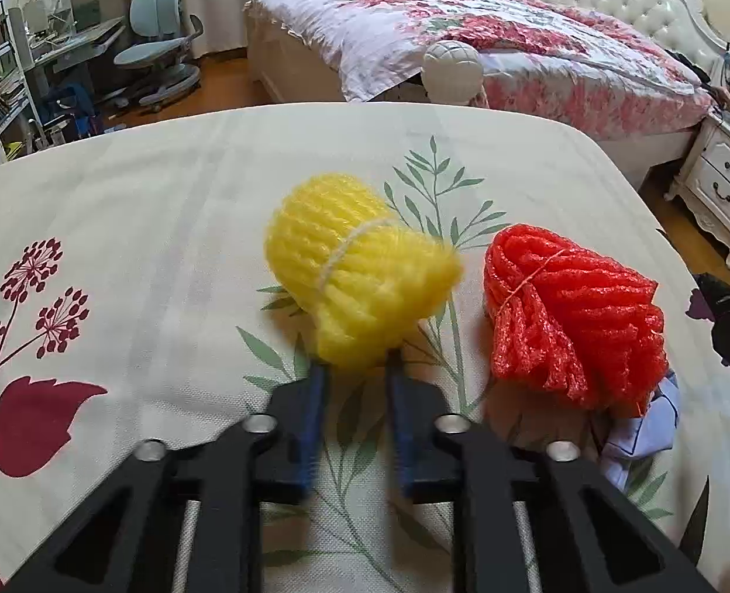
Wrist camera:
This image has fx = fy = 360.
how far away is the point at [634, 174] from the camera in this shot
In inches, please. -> 40.3 in.
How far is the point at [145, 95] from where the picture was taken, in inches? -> 66.0 in.
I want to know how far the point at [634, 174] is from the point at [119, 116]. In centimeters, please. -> 268.5 cm.
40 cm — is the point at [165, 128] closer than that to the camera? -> Yep.
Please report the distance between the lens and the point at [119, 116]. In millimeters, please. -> 1627 mm.
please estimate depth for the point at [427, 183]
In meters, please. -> 0.207 m.
